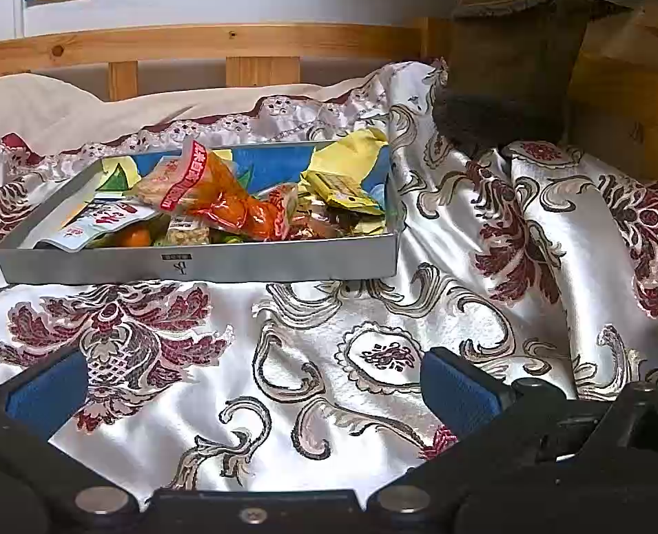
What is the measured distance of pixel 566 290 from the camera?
298mm

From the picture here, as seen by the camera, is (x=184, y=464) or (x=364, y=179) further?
(x=364, y=179)

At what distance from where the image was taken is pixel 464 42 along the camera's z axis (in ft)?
1.444

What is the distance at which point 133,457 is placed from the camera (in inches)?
9.39

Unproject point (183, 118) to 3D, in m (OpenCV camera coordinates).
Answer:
(-0.198, -0.205, 0.671)

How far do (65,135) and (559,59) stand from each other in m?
0.648

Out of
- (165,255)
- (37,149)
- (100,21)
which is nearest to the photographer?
(165,255)

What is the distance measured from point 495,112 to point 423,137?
4.82 inches

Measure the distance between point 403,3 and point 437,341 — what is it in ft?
2.247

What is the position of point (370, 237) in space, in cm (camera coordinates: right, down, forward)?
(3.0, -2.1, 36.8)

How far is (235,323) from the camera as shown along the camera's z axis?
0.346 meters

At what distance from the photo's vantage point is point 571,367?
27.7 cm

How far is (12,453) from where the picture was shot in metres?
0.060

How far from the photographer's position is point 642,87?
40.8cm

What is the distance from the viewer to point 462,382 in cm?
11.0

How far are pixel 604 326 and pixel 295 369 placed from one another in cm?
18.7

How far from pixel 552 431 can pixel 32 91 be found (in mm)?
811

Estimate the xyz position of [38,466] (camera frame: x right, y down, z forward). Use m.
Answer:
(-0.038, 0.028, 0.059)

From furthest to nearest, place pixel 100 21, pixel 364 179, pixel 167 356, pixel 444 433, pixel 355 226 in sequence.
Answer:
1. pixel 100 21
2. pixel 364 179
3. pixel 355 226
4. pixel 167 356
5. pixel 444 433

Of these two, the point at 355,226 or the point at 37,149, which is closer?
the point at 355,226

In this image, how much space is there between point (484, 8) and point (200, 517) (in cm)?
47.0

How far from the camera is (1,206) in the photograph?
502 millimetres

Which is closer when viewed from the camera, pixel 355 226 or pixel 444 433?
pixel 444 433
